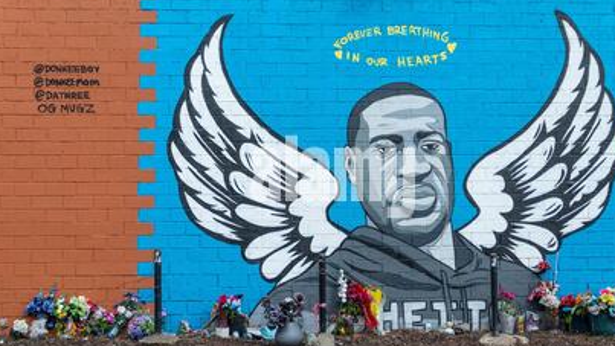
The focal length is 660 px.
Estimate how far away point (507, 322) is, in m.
7.699
